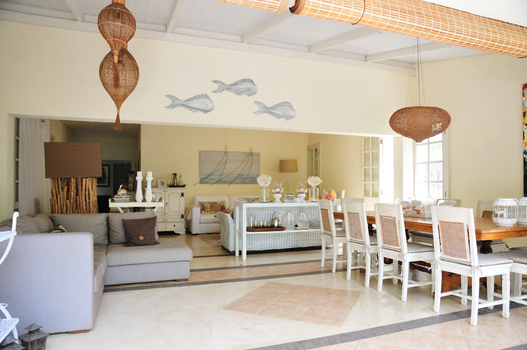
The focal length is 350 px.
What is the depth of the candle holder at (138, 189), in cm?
503.6
